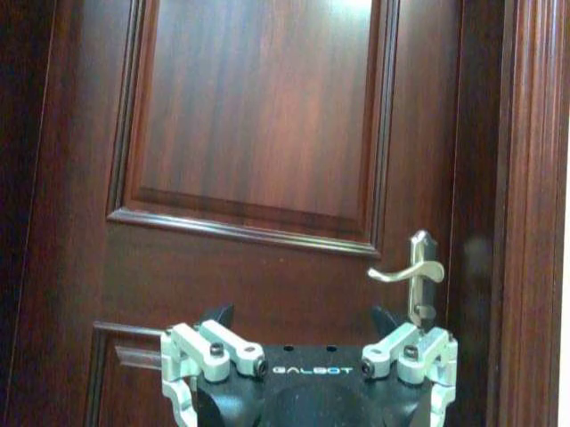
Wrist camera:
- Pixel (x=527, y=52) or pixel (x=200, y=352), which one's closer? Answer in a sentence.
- For pixel (x=200, y=352) versus pixel (x=527, y=52), closer to the camera is pixel (x=200, y=352).
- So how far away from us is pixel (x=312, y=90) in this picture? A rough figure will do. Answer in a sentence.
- Relative to the camera, pixel (x=312, y=90) sits at a depth of 48cm.
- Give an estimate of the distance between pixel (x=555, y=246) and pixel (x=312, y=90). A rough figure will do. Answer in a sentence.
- In the real scene, pixel (x=555, y=246) and pixel (x=312, y=90) are separated by 37cm, point to point.
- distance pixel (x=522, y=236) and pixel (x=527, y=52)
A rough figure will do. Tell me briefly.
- Pixel (x=522, y=236) and pixel (x=527, y=52) sit about 18cm from each other.
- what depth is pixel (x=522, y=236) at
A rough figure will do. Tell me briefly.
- Pixel (x=522, y=236) appears at a camera distance of 37cm.
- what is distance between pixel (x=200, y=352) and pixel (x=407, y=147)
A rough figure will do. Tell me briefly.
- Going straight from pixel (x=200, y=352) to pixel (x=407, y=147) covers 44cm.
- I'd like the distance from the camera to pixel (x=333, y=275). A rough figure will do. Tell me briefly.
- The picture puts pixel (x=333, y=275) at a depth of 46cm.
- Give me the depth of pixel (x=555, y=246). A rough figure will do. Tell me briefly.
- Looking through the camera, pixel (x=555, y=246) is about 36cm away.
